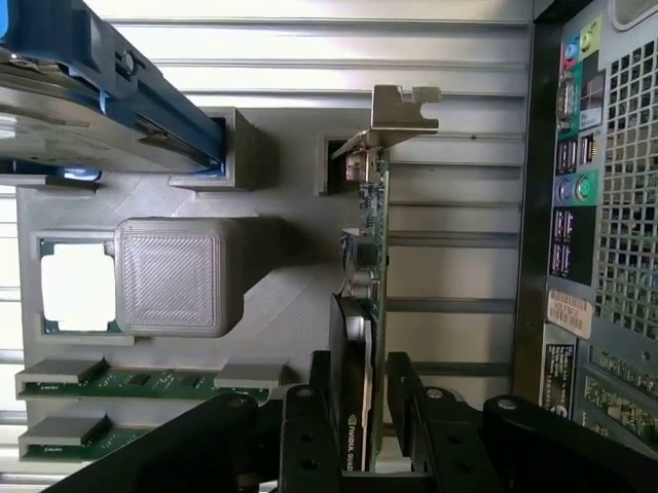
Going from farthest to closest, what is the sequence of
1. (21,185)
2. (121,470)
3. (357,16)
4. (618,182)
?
1. (357,16)
2. (21,185)
3. (618,182)
4. (121,470)

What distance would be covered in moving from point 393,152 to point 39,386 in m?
0.238

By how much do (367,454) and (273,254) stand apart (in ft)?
0.349

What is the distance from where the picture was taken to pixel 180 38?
23.3 cm

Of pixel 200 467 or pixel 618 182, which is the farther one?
pixel 618 182

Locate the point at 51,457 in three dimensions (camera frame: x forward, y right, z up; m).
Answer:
(0.221, -0.152, -0.114)

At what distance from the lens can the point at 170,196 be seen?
234 millimetres

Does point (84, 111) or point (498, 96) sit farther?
point (498, 96)

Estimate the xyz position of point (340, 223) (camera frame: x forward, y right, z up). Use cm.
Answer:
(23.3, 0.7, 1.6)

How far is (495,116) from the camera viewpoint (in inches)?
9.15

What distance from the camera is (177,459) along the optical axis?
81 mm

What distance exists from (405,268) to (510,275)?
0.204ft

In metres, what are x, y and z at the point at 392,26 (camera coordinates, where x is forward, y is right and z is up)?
(0.230, 0.037, 0.129)

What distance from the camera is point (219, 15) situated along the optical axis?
0.760ft

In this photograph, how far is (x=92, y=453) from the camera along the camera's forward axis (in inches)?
8.69

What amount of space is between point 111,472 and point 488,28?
0.264 m

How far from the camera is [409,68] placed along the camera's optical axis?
232mm

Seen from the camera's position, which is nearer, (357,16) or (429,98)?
(429,98)

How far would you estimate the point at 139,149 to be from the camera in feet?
0.503

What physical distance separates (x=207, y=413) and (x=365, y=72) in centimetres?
20.3

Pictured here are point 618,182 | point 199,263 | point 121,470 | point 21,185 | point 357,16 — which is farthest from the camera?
point 357,16

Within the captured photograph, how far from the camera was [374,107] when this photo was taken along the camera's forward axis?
0.357 feet

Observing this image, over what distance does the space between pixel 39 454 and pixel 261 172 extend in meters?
0.200
